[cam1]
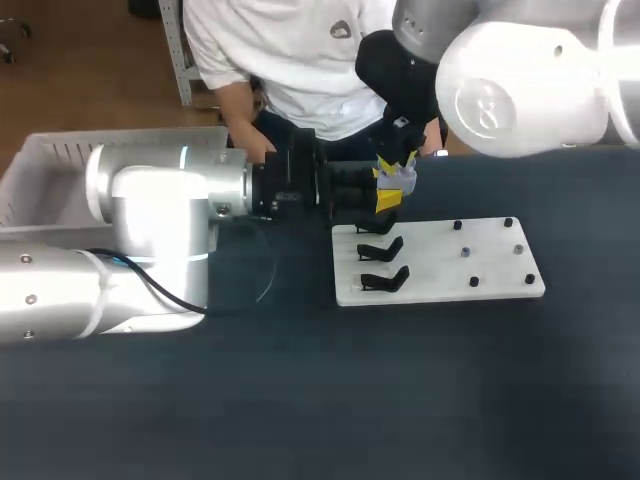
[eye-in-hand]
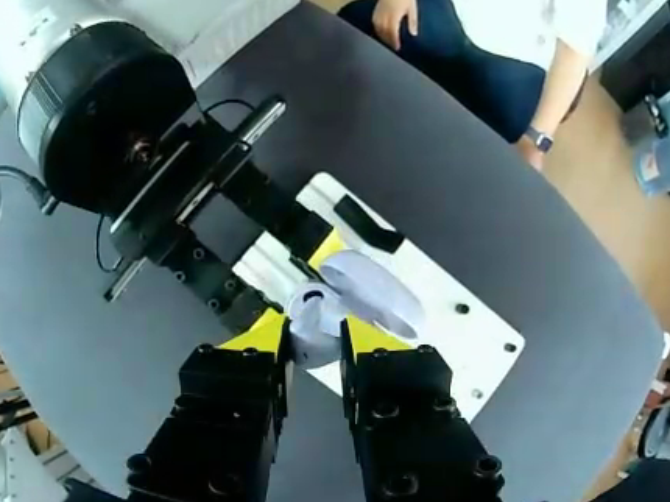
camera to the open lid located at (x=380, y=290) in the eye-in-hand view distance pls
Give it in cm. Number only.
12.0
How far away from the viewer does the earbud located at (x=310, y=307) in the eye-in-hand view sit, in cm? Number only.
12.2
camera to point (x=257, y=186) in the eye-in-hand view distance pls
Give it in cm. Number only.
14.7
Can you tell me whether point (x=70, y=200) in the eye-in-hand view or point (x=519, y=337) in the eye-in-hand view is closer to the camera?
point (x=70, y=200) in the eye-in-hand view
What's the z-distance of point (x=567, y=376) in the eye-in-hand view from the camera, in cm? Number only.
33.0
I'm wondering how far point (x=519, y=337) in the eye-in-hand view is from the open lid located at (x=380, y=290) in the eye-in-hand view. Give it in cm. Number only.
29.1
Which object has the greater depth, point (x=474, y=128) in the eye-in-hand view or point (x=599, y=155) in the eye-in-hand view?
point (x=599, y=155) in the eye-in-hand view
